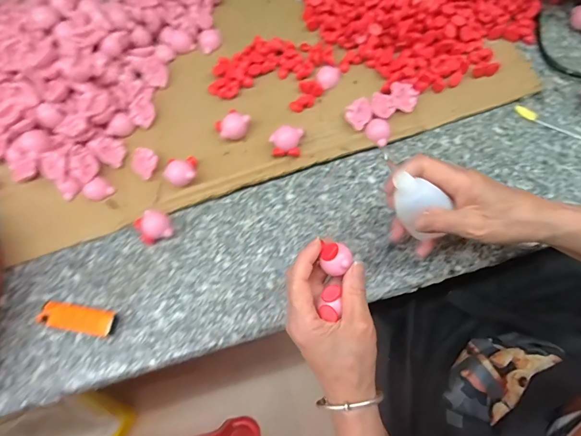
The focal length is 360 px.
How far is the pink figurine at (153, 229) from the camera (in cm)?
40.2
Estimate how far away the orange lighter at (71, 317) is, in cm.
37.7
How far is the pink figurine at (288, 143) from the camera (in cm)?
41.3
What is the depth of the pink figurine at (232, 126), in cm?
42.0
